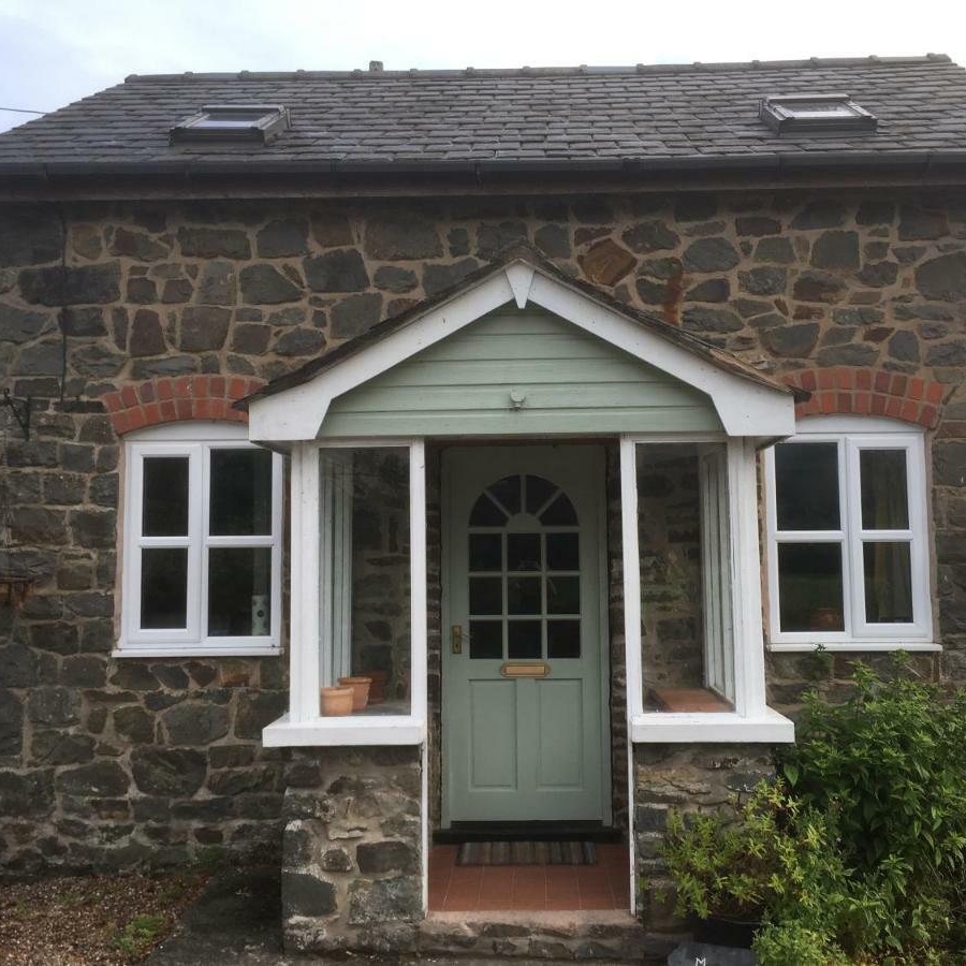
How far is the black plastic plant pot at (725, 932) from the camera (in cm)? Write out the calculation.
Endpoints: (689, 926), (756, 934)
True size ≈ 31.4 cm
Size in the image = √((756 − 689)² + (934 − 926)²) = 67 px
Focal length ≈ 890 px
Depth = focal length × true size ÷ size in the image = 890 × 31.4 ÷ 67 = 417.1 cm
